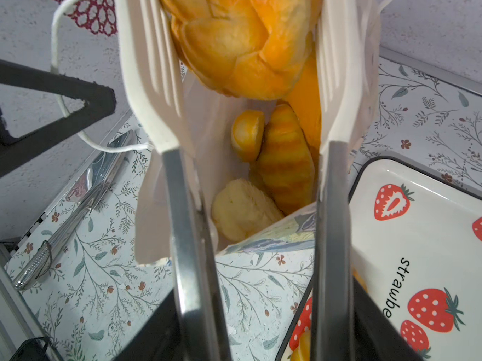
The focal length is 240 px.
L/R offset to the strawberry tray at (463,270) from the tips?
Answer:
26.7 centimeters right
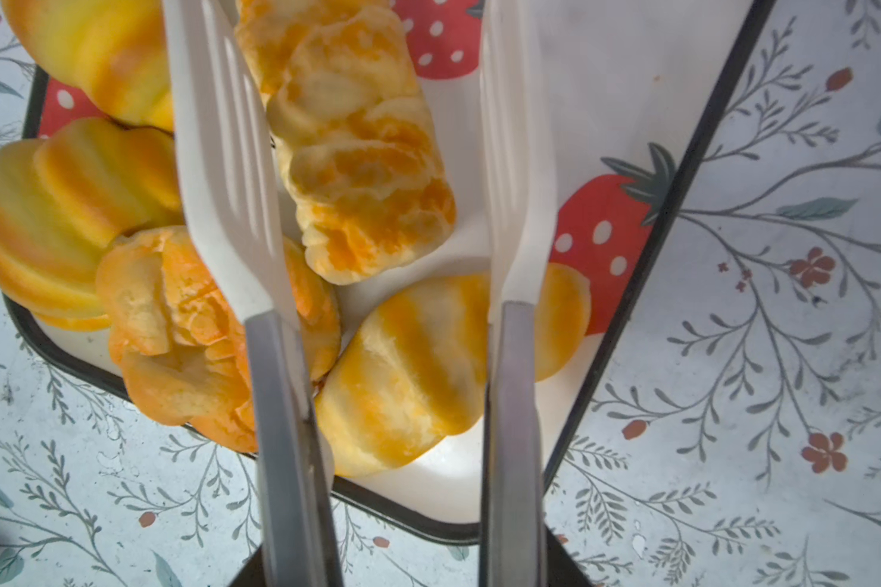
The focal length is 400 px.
L/R offset to the strawberry tray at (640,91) from the tips?
Answer:
9.4 centimeters right
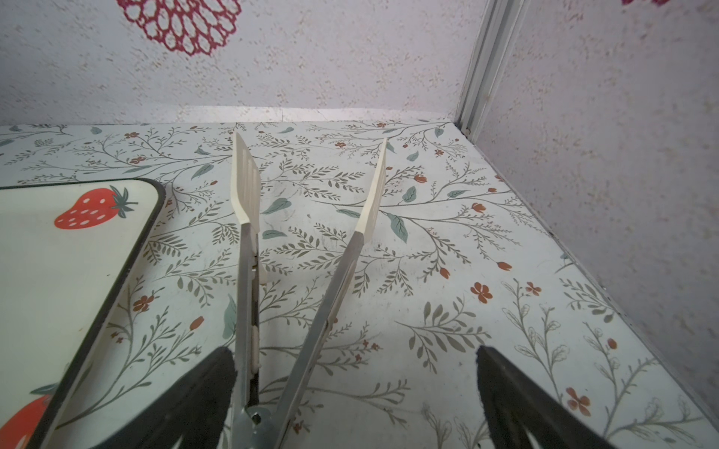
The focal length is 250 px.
L/R offset to the strawberry-printed tray at (73,229) from the tips?
Answer:
25.7 centimeters left
